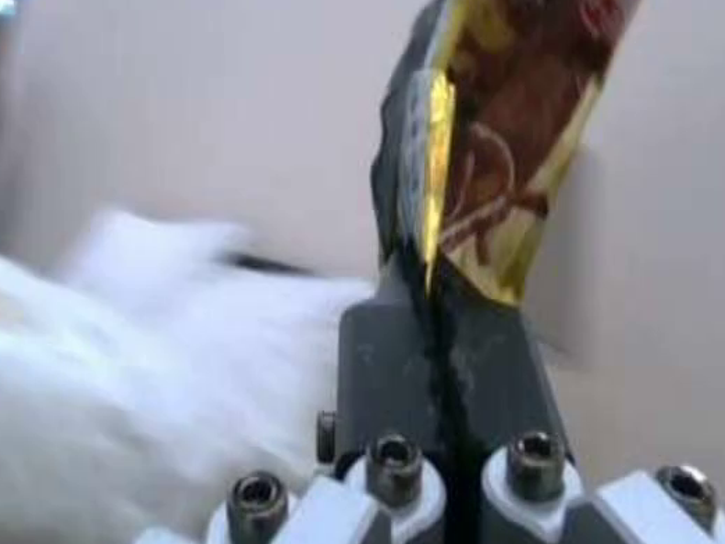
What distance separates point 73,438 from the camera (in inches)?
34.55

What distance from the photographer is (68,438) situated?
0.873 metres

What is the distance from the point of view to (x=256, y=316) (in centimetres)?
146.3

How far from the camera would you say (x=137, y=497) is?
0.919 m

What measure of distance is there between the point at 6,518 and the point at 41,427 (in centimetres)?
8.9

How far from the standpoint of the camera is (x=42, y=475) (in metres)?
0.847

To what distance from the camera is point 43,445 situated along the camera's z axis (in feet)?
2.793

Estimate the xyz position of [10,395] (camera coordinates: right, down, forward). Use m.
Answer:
(-0.436, 0.115, 0.831)

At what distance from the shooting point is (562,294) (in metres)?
1.157

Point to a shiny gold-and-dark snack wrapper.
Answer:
(540, 52)

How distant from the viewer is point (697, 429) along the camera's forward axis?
3.629ft

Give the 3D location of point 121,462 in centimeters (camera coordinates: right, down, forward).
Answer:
(-32.7, 19.5, 91.3)
